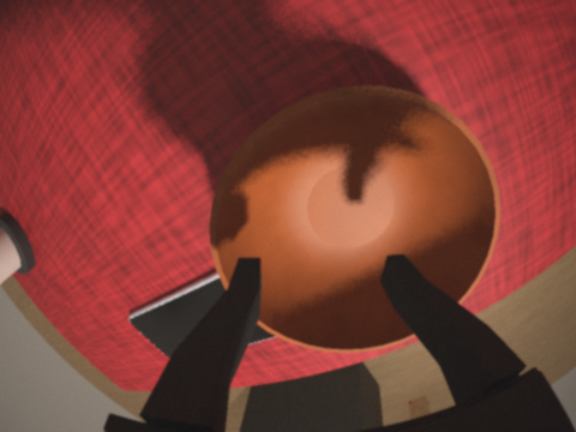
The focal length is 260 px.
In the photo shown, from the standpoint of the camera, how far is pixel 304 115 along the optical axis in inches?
4.08

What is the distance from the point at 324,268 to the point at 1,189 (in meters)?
0.391

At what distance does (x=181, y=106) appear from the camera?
0.463 feet

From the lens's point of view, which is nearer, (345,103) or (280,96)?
(345,103)

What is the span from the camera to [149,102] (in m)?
0.141

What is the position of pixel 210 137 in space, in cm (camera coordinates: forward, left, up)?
(14.9, 4.6, 4.8)

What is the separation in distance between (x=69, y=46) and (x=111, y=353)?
15.43 inches

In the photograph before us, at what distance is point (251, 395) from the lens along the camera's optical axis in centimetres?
158.4

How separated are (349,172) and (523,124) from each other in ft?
0.442

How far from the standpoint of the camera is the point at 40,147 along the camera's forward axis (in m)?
0.159

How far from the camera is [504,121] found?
123 mm

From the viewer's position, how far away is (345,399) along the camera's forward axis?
124.2cm

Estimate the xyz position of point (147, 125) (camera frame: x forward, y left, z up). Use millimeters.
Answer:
(147, 91, 60)

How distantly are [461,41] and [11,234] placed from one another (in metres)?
0.466

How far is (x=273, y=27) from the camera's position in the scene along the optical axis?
0.388 feet

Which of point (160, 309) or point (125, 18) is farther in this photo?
point (160, 309)

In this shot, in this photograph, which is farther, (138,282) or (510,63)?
(138,282)

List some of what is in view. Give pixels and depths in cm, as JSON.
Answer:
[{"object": "bowl", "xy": [354, 213], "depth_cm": 15.7}]
